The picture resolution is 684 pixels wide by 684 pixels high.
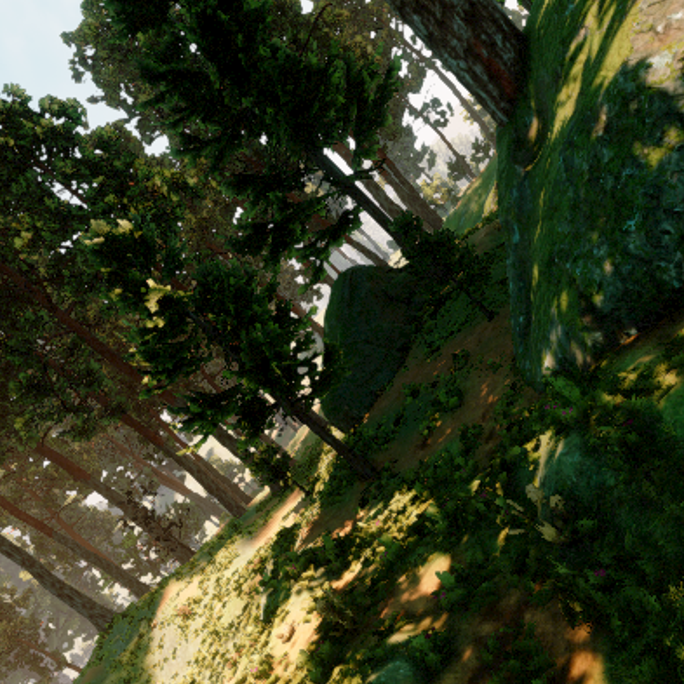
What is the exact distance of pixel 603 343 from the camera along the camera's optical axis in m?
7.49

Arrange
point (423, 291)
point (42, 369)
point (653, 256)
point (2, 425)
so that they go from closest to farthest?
point (653, 256), point (423, 291), point (42, 369), point (2, 425)

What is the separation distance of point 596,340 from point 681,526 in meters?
3.70

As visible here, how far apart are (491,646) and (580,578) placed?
1.49 meters

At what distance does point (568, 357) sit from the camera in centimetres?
829

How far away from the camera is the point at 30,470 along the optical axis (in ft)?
192

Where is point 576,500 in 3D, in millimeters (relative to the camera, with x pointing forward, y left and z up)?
(5811, -2610, -1769)

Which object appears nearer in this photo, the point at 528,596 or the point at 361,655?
the point at 528,596

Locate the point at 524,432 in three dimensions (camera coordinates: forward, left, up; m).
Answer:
(8.06, -2.76, -1.39)

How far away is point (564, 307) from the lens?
27.5ft

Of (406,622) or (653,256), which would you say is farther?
(406,622)

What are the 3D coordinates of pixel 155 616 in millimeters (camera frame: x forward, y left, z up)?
(24582, 8316, -12506)

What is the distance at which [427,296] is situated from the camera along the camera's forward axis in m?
14.4

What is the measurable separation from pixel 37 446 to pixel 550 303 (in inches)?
1755

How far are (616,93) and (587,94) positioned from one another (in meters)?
0.99

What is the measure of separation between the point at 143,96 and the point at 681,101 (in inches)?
2271

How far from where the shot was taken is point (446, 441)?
12.2 metres

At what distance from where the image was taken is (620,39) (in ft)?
25.6

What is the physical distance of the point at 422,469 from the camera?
11.9m

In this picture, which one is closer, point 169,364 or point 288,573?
point 288,573

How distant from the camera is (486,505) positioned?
8622 millimetres

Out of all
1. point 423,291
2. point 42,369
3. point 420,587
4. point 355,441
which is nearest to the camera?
point 420,587

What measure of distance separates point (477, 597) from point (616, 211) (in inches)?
211
